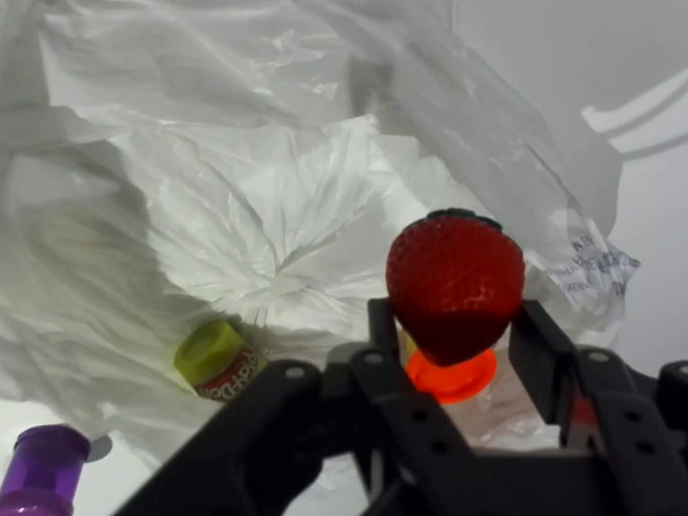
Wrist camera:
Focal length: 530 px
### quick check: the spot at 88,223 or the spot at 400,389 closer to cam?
It looks like the spot at 400,389 is nearer.

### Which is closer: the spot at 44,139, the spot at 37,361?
The spot at 37,361 is closer to the camera.

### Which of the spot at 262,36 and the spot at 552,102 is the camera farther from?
My answer is the spot at 552,102.

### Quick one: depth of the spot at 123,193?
Roughly 0.258 m.

